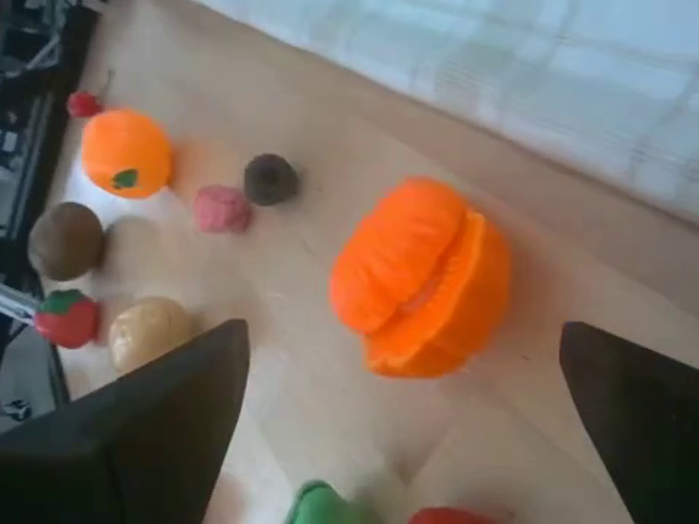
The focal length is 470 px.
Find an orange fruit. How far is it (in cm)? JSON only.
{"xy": [125, 140], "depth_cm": 27.7}
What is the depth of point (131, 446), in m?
0.06
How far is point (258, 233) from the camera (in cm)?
23.7
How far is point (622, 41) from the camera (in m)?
0.12
